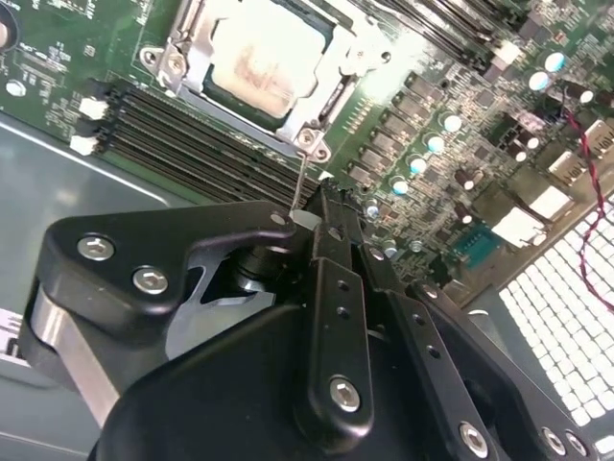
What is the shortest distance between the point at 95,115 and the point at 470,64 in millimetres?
170

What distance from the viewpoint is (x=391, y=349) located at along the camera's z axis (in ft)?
0.286

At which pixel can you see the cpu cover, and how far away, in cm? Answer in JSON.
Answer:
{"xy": [194, 49], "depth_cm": 16.8}

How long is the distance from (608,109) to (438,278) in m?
0.119

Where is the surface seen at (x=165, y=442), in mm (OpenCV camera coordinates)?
(-19, 29, 50)

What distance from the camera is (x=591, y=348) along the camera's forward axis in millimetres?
153

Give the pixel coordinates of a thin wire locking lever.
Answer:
[298, 183]

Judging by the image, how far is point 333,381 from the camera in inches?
2.52

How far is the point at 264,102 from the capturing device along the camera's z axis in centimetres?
17.9

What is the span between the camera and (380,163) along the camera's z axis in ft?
0.669

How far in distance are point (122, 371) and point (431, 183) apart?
18.6 centimetres

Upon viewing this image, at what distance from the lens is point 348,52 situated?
0.169 metres

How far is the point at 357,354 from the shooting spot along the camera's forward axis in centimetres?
7.2

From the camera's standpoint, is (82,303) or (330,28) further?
(330,28)

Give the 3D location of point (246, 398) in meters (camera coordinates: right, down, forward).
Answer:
(-0.010, 0.028, 0.062)

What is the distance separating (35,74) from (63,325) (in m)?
0.167

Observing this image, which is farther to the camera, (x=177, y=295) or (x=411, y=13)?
(x=411, y=13)

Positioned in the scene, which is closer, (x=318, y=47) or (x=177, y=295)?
(x=177, y=295)

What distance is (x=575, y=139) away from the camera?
18.5 cm
